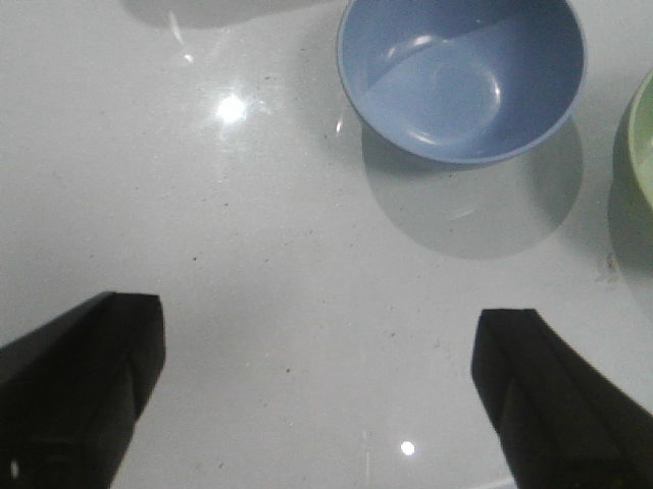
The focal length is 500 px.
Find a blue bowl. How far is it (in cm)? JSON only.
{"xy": [459, 80], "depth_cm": 33.4}
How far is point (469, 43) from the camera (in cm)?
33.2
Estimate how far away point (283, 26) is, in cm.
35.2
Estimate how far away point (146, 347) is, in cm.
9.5
